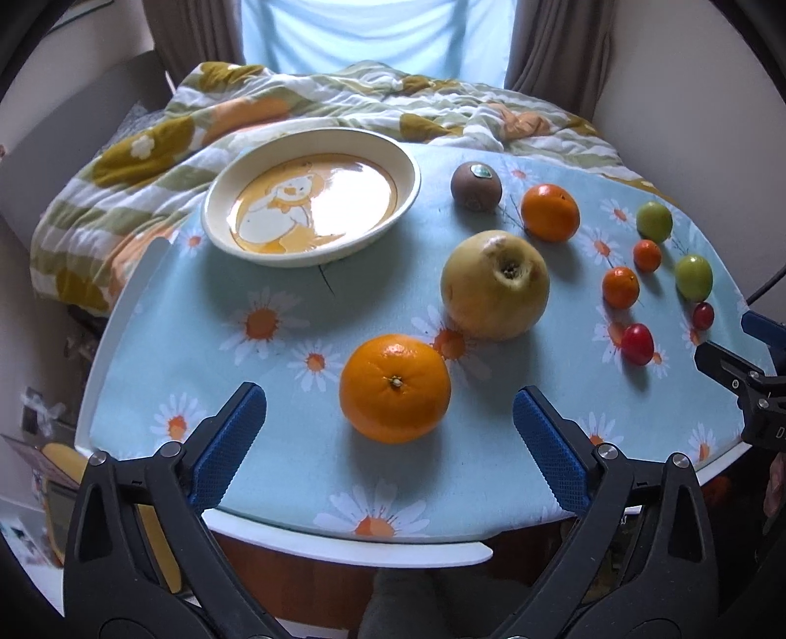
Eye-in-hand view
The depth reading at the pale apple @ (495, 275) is 16.2 centimetres.
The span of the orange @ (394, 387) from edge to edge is 5.5 centimetres.
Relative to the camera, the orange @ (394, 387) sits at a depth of 13.6 centimetres.
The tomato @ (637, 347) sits 17.6 centimetres from the camera.
